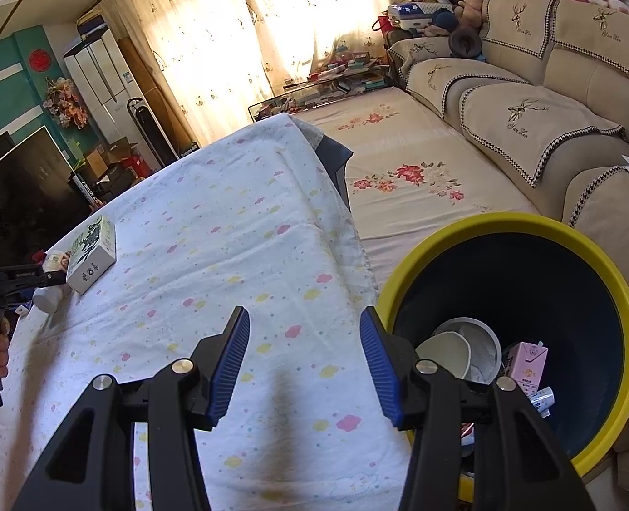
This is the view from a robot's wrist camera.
- How much larger is the depth of the surface at x=432, y=75 than that of the surface at x=288, y=229?
(a) 1.944 meters
(b) 0.522 meters
(c) 1.007 meters
(d) 3.753 meters
- (c)
- Give the 3D distance separating the surface at x=512, y=193 and the surface at x=288, y=229.
(a) 0.591 meters
(b) 2.714 meters
(c) 0.982 meters
(d) 1.633 meters
- (c)
- Which is closer to where the photo was taken from, the surface at x=111, y=208 or the surface at x=512, y=193?
(a) the surface at x=111, y=208
(b) the surface at x=512, y=193
- (a)
- What's the depth to the surface at x=316, y=130?
(a) 0.212 meters
(b) 0.116 meters
(c) 0.388 meters
- (c)
- Which object has the greater depth, the surface at x=294, y=289 or the surface at x=288, y=41?
(a) the surface at x=288, y=41
(b) the surface at x=294, y=289
- (a)
- Any idea how far the surface at x=316, y=130 is from the surface at x=432, y=75?
(a) 0.239 meters
(b) 0.424 meters
(c) 1.334 meters
(d) 0.752 meters
- (c)
- How much distance lies between the surface at x=294, y=289 and the surface at x=288, y=41, point to point?
(a) 8.223 meters
(b) 14.384 meters
(c) 4.701 meters
(d) 2.688 meters
- (d)
